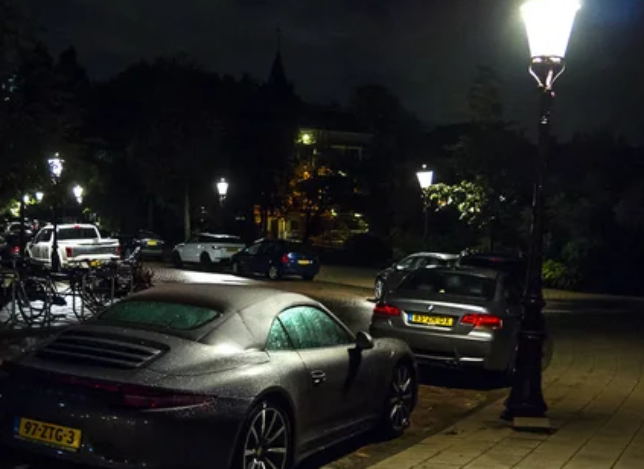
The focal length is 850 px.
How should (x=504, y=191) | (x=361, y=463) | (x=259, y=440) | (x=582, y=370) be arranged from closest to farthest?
(x=259, y=440)
(x=361, y=463)
(x=582, y=370)
(x=504, y=191)

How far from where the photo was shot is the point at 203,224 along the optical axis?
176ft

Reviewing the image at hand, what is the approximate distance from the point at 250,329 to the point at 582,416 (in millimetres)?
4437

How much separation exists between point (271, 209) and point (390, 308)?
37.7 metres

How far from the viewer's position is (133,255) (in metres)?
25.0

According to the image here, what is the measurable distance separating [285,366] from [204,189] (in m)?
42.8

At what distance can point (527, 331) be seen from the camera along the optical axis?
891 cm

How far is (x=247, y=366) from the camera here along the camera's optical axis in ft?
18.9

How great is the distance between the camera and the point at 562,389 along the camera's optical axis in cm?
1072

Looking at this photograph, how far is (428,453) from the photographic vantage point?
716cm

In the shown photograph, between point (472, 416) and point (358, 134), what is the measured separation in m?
54.1

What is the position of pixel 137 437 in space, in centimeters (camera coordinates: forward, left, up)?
(510, 112, -123)

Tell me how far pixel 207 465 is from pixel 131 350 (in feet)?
3.11

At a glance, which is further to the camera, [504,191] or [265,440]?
[504,191]

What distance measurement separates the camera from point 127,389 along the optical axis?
17.2ft

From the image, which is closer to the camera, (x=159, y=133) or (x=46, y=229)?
(x=46, y=229)

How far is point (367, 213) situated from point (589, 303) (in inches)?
909

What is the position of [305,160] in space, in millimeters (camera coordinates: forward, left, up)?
(47476, 942, 4136)

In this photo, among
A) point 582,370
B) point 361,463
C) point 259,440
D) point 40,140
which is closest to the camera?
point 259,440

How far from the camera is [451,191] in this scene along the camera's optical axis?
38.4m

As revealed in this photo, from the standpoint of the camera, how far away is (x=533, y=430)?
811 centimetres

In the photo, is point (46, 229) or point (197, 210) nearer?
point (46, 229)

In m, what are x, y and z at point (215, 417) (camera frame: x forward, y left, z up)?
(5.33, 0.67, -1.16)
